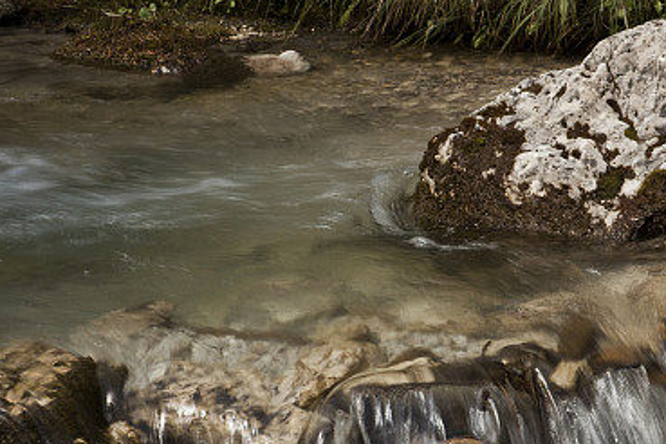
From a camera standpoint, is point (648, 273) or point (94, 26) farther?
point (94, 26)

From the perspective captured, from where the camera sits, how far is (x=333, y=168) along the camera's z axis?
22.3ft

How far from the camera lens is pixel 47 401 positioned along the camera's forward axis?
434 centimetres

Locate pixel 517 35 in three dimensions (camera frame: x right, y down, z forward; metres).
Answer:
(1.28, -1.30, 8.93)

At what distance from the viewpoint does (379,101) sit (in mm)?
8089

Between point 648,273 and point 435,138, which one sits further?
point 435,138

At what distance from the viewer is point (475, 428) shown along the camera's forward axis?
4.26 m

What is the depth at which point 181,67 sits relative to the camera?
9048mm

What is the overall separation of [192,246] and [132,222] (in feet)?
1.60

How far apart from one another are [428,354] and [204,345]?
82cm

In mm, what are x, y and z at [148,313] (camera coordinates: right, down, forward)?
(-691, 346, 4961)

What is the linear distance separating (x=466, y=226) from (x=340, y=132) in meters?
1.92

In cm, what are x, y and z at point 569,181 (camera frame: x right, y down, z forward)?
(104, -18, 559)

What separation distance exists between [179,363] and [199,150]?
277 cm

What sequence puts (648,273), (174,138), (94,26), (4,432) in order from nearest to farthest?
1. (4,432)
2. (648,273)
3. (174,138)
4. (94,26)

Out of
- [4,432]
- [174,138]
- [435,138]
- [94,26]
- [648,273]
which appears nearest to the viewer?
[4,432]

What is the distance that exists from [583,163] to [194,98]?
3.43 m

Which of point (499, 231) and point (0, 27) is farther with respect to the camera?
point (0, 27)

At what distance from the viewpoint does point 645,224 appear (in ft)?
17.7

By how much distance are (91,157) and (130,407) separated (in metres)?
2.89

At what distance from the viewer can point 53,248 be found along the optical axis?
18.8ft

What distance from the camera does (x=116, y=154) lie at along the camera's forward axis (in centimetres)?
719

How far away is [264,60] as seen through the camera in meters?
9.02
